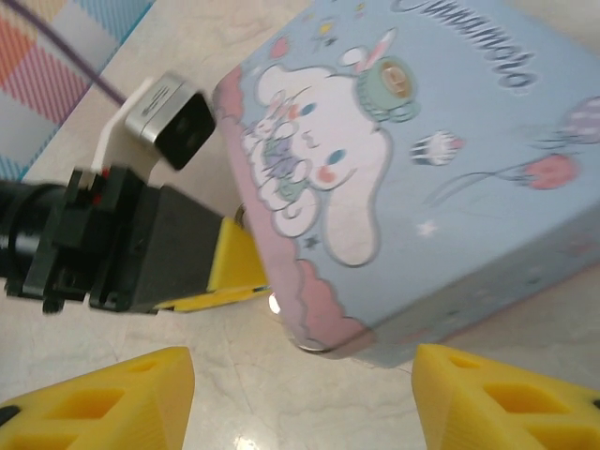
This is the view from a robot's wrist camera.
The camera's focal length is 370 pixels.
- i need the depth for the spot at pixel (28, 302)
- 38.7 centimeters.
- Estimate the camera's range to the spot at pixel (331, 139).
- 15.3 centimeters.
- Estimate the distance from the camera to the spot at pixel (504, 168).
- 11.1 centimeters.
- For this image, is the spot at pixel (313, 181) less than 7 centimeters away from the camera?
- No.
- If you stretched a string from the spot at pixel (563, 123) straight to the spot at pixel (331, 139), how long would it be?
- 7.9 centimeters.
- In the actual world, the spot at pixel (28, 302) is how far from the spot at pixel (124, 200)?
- 30.8 centimeters.
